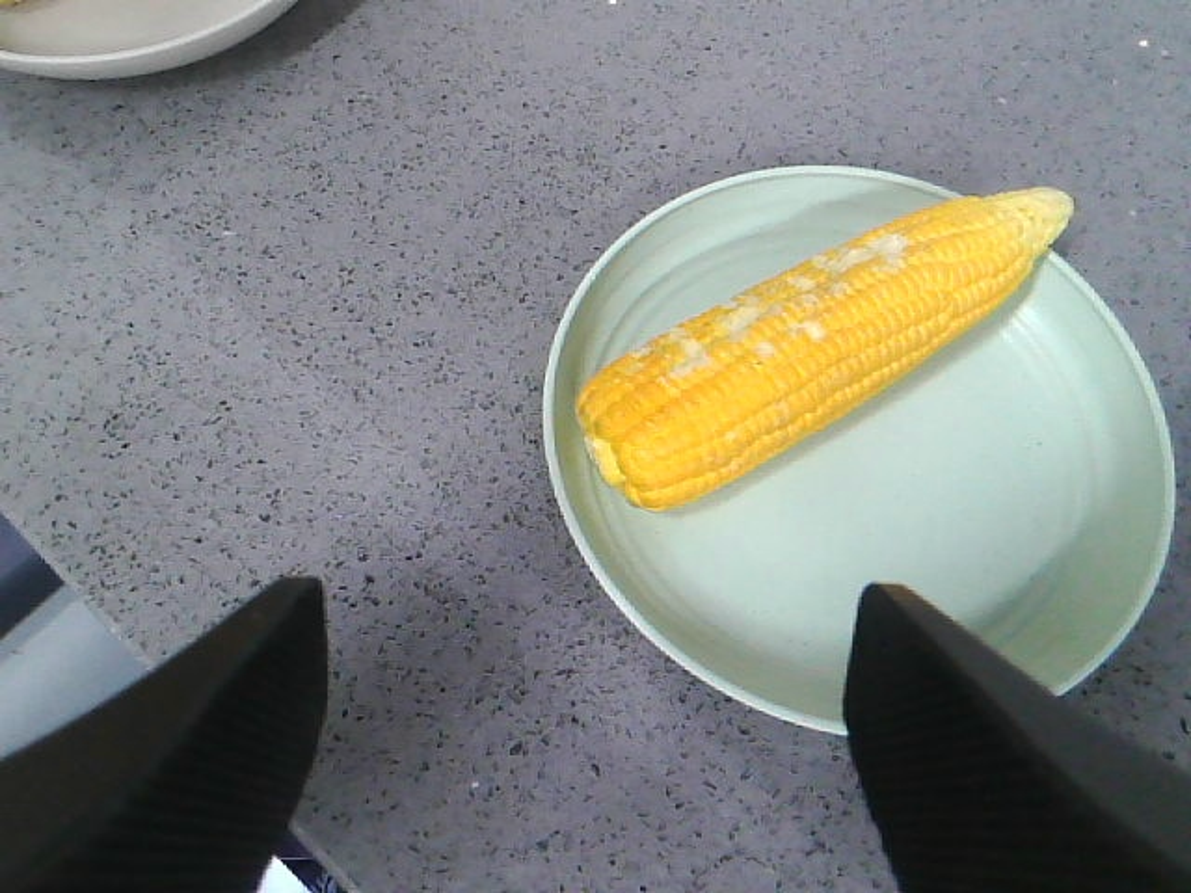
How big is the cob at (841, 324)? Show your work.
Physical size ≈ 18.0 cm
Endpoints: (596, 464), (1067, 197)
Apparent size = √((1067 - 596)² + (464 - 197)²) = 541 px
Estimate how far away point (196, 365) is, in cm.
31.1
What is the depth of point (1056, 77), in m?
0.385
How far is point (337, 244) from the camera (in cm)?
33.5
